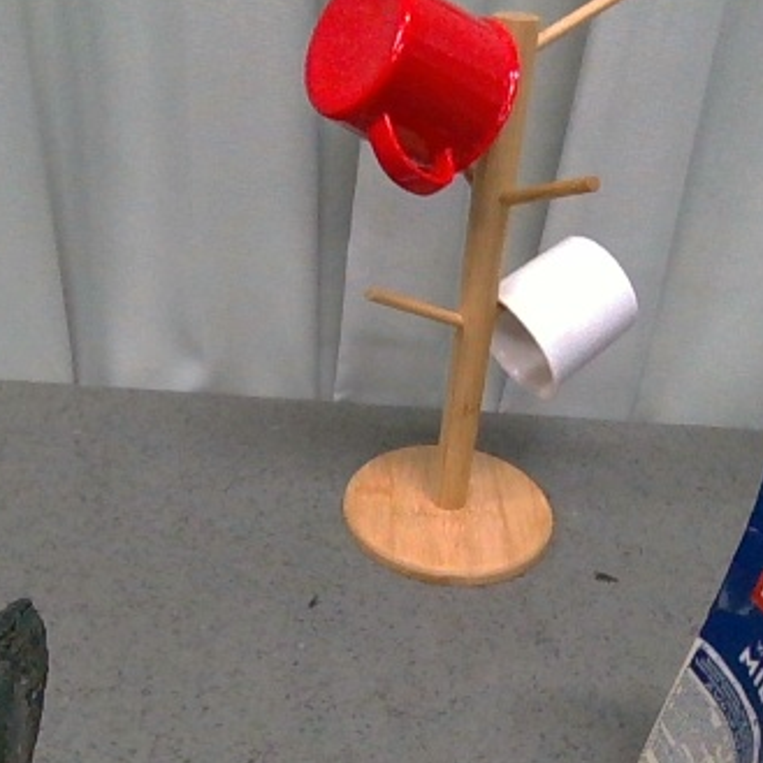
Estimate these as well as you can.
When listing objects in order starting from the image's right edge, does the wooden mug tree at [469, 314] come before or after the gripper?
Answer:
Before
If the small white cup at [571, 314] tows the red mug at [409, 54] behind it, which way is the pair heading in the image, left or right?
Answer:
Right
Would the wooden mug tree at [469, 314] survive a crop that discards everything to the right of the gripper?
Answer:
No
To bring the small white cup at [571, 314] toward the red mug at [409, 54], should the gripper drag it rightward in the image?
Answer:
No
